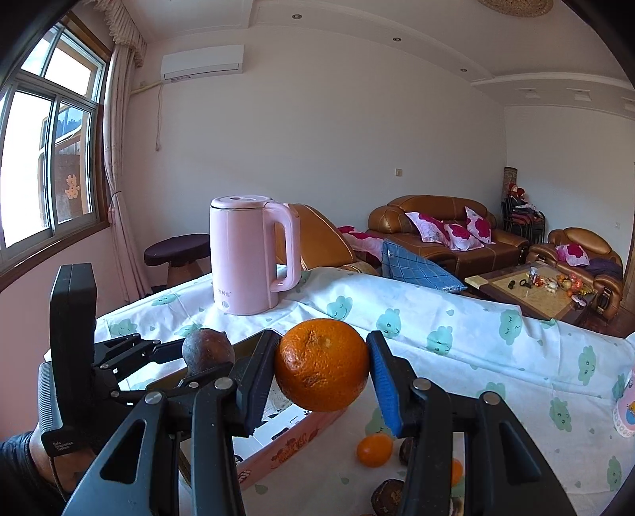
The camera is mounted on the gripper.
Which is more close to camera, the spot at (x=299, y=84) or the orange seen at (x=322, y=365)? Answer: orange seen at (x=322, y=365)
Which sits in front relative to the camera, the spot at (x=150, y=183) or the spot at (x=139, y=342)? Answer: spot at (x=139, y=342)
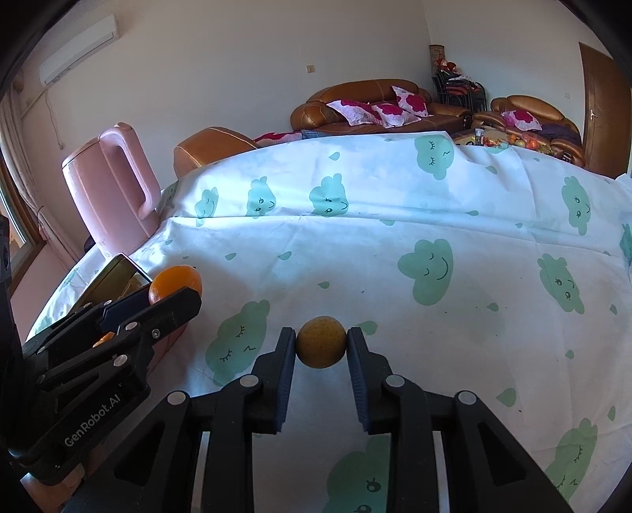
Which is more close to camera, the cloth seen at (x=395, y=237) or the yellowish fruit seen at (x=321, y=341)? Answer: yellowish fruit
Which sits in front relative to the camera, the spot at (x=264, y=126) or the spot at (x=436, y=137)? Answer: spot at (x=436, y=137)
